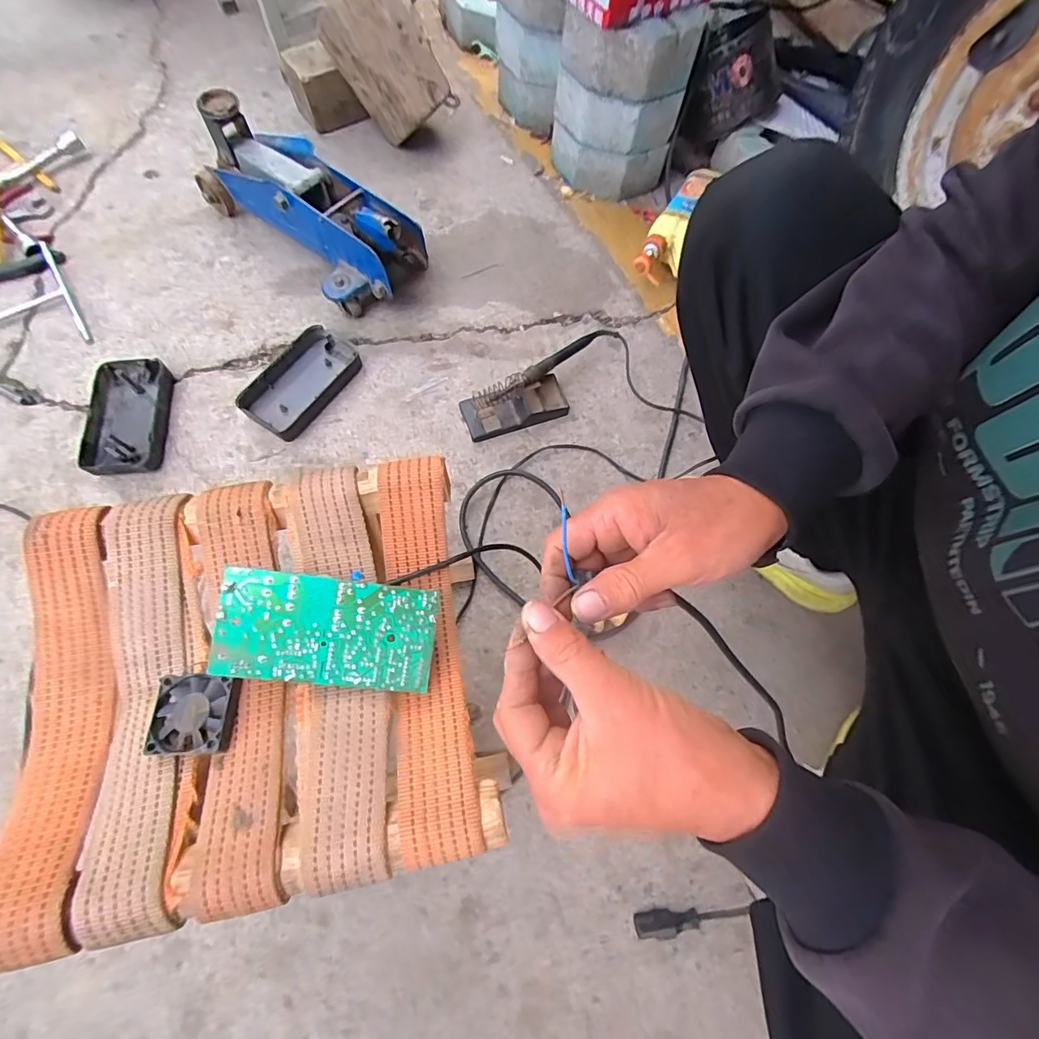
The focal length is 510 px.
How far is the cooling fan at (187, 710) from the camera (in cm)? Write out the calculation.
Opposite edges: (152, 716), (236, 716)
Real size ≈ 5.6 cm
Size in the image = 236 − 152 = 84 px
Depth = focal length × real size / size in the image = 510 × 5.6 / 84 = 34.0 cm
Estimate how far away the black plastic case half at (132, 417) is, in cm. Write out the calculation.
Opposite edges: (126, 359), (126, 474)
Real size ≈ 15.9 cm
Size in the image = 474 − 359 = 115 px
Depth = focal length × real size / size in the image = 510 × 15.9 / 115 = 70.5 cm
